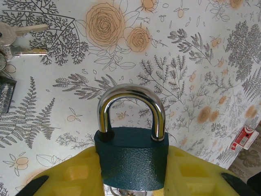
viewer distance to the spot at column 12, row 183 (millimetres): 173
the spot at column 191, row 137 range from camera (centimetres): 33.1
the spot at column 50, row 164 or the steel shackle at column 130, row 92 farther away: spot at column 50, row 164
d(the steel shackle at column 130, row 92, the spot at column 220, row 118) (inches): 14.4
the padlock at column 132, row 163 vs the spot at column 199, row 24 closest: padlock at column 132, row 163
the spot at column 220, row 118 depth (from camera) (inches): 14.4
